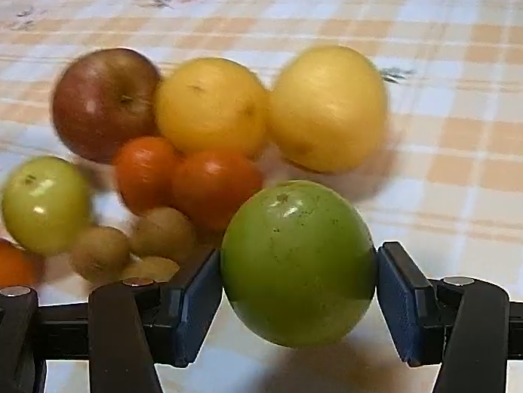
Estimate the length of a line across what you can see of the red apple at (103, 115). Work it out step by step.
Physical size ≈ 6.2 cm
Opposite edges: (99, 163), (109, 49)
Size in pixels = sqrt((109 - 99)^2 + (163 - 49)^2) = 114 px
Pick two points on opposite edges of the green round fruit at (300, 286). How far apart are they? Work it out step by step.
Physical size ≈ 4.1 cm
Opposite edges: (289, 181), (307, 346)
Size in pixels = sqrt((307 - 289)^2 + (346 - 181)^2) = 166 px
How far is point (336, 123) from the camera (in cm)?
23.6
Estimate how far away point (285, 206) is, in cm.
13.2
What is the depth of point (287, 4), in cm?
43.5
